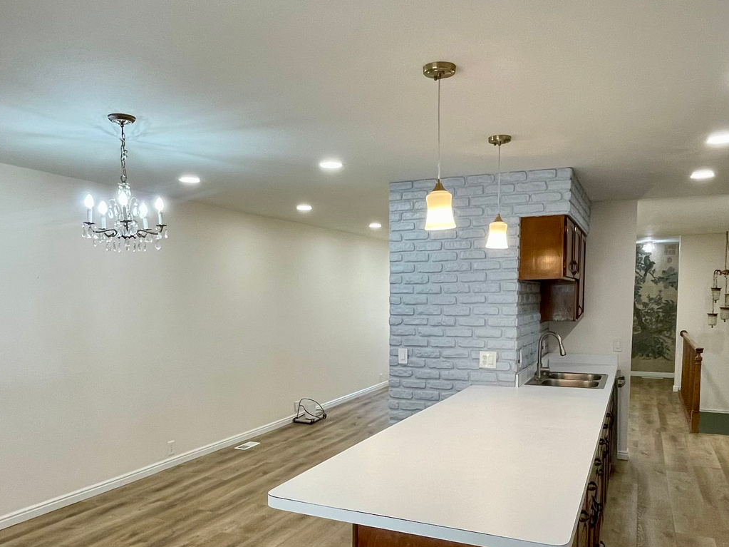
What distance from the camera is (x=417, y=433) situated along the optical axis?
240 centimetres

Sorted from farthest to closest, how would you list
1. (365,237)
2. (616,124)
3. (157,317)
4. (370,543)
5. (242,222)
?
(365,237) → (242,222) → (157,317) → (616,124) → (370,543)

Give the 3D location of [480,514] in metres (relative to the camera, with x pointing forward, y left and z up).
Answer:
(1.47, -0.31, -0.65)

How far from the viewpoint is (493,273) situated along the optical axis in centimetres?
387

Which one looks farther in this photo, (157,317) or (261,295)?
(261,295)

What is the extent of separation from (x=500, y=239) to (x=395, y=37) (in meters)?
1.19

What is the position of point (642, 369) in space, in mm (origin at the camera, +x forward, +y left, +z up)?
(9870, -4808, -1732)

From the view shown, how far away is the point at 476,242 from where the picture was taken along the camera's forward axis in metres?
3.97

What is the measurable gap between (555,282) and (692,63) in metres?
2.72

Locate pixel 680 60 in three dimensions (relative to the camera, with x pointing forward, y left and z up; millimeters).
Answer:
(2150, -1107, 724)

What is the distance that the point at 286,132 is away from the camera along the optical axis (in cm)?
303

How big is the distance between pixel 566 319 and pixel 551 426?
2.84 m

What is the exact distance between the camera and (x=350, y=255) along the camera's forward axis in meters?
8.25

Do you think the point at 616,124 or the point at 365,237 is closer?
the point at 616,124

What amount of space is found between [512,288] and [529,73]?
5.87 ft

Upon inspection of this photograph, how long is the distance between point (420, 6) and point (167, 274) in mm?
3832

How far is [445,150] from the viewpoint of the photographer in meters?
3.37

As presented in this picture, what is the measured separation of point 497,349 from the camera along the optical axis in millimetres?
3829

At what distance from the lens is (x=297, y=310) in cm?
697

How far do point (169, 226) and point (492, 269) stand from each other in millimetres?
2814

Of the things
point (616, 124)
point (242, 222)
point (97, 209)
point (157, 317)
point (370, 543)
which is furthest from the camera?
point (242, 222)

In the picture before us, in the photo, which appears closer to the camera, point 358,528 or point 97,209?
point 358,528

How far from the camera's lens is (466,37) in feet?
6.48
